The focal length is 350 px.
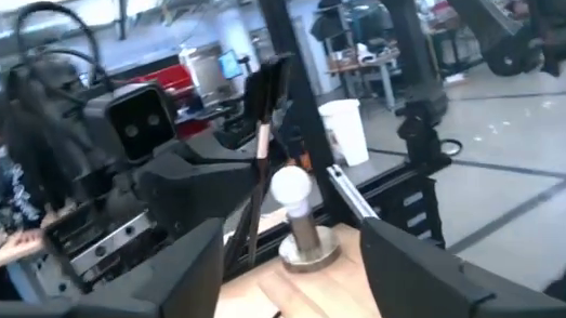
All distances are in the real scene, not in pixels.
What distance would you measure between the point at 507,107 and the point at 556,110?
20.48 inches

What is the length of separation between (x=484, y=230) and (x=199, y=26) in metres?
3.61

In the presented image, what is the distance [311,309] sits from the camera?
1.427 feet

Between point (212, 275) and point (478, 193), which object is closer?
point (212, 275)

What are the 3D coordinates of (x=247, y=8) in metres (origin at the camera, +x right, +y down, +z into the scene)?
(-0.428, -1.776, 4.184)

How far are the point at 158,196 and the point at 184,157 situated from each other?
0.04 metres

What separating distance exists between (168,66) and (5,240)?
2854 millimetres

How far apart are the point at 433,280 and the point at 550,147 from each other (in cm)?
307.6

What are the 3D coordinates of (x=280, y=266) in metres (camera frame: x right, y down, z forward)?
(-0.004, 0.172, 0.553)

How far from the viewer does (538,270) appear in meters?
1.50

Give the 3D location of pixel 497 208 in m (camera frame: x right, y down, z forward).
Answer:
(1.211, 0.281, 2.031)

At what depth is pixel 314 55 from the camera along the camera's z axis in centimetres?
452.9

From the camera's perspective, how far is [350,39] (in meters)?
4.50

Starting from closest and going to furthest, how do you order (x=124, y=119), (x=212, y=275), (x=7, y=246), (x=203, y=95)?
1. (x=212, y=275)
2. (x=124, y=119)
3. (x=7, y=246)
4. (x=203, y=95)

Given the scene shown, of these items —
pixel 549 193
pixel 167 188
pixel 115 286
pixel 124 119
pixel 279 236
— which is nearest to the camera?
pixel 115 286

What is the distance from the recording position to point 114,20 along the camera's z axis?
387.7 centimetres

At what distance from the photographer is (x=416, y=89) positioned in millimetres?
669

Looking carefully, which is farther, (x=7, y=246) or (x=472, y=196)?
(x=472, y=196)

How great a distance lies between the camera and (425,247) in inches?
3.29

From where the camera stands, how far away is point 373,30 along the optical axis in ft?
14.67

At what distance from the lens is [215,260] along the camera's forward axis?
0.292 feet

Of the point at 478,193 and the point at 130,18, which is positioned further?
the point at 130,18

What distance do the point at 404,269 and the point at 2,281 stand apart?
2.19m
